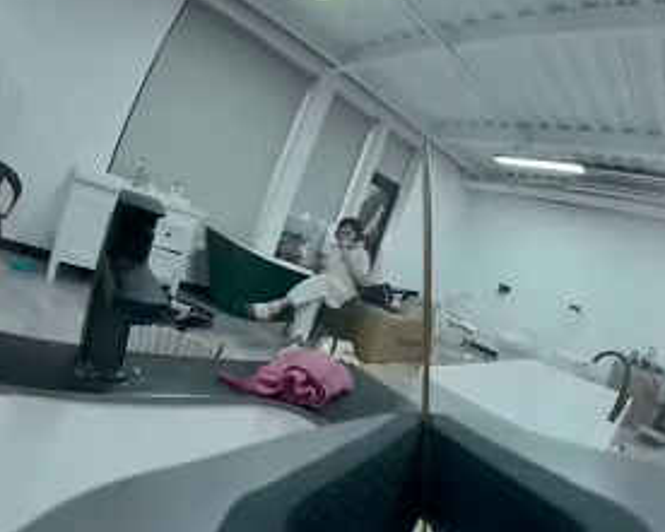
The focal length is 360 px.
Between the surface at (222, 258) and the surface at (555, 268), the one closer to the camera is the surface at (222, 258).
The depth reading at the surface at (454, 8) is 2.24m.
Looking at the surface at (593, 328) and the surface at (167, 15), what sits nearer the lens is the surface at (167, 15).
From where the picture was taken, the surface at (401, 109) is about 4.20m away.
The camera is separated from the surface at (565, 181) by 4.08m.
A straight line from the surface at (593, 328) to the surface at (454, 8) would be 4.06m long.
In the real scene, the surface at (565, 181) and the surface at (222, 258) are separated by 4.22m, point to point.
